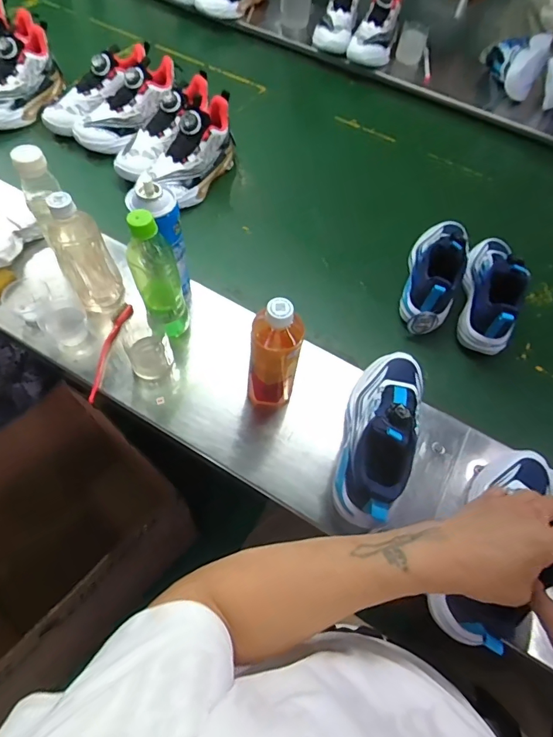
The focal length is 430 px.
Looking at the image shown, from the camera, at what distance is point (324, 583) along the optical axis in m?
0.367

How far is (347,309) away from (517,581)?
18.59 inches

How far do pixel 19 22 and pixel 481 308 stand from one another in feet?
3.626

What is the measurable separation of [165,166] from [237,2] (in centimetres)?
71.1

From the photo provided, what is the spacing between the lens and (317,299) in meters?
0.739

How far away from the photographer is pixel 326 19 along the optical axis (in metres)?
1.083

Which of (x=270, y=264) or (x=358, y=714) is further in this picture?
(x=270, y=264)

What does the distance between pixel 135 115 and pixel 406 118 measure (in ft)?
2.135

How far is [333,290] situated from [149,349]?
336 millimetres

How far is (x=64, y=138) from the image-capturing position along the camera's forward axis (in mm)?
911

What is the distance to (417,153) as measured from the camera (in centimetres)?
107.5

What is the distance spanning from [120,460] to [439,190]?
1.160 m

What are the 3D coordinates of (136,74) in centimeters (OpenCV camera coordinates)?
(-27.5, -57.7, 84.1)

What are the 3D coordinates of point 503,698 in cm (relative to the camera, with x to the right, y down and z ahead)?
(28.9, 42.1, 54.6)

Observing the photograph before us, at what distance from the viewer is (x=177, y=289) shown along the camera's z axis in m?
0.580

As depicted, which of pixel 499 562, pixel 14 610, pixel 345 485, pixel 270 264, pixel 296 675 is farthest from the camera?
pixel 14 610

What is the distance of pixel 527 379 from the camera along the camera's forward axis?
2.295ft

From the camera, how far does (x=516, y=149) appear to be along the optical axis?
3.185 ft

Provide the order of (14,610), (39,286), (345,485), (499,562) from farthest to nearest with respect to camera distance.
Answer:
(14,610) > (39,286) > (345,485) > (499,562)

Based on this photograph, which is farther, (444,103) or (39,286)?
(444,103)

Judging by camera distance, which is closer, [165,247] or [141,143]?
[165,247]

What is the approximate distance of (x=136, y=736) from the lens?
20.0 cm

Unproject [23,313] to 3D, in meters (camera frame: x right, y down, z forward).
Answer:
(-0.378, -0.082, 0.640)
